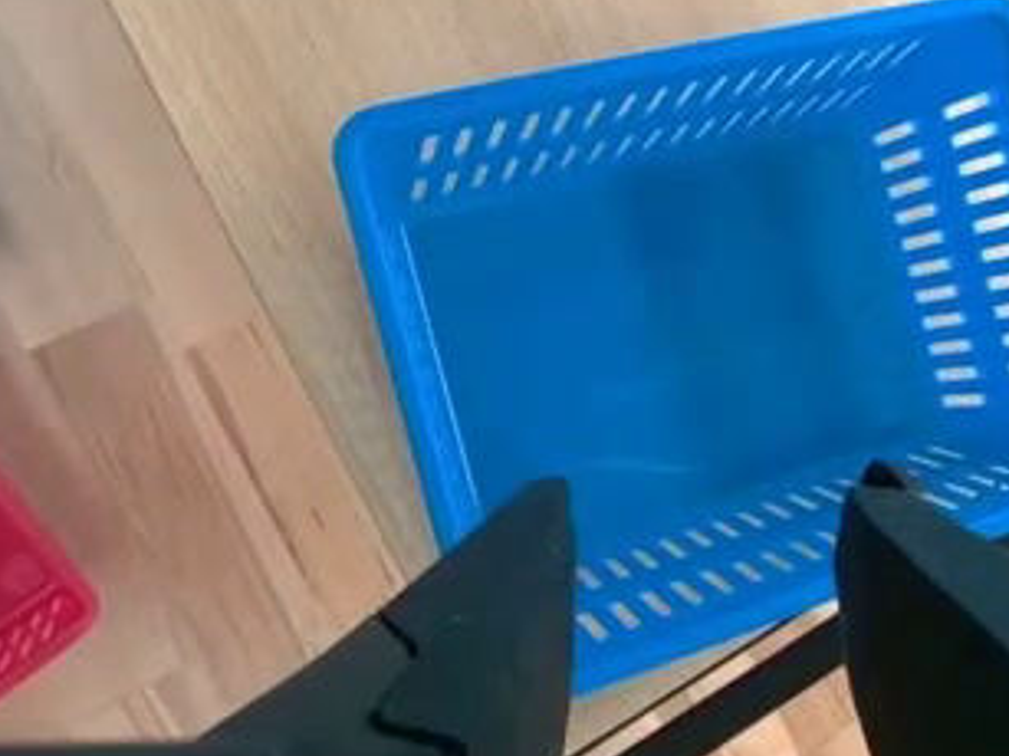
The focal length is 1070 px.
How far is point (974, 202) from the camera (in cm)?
25.1
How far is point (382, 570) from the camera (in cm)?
38.8
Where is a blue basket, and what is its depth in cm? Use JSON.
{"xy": [727, 320], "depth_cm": 26.9}
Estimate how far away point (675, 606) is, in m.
0.219
